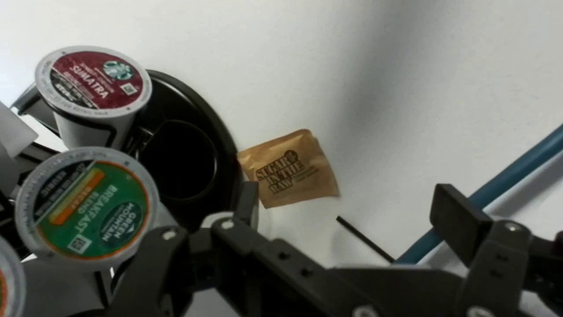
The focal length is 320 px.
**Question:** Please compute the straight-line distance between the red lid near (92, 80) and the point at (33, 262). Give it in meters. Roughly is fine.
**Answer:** ~0.09 metres

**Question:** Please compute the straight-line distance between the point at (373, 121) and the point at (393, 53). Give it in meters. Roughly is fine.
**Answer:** ~0.04 metres

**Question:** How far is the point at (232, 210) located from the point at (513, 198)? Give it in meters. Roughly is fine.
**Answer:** ~0.18 metres

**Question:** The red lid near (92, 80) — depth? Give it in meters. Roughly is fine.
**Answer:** ~0.16 metres

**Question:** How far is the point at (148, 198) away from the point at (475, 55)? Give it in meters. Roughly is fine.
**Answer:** ~0.17 metres

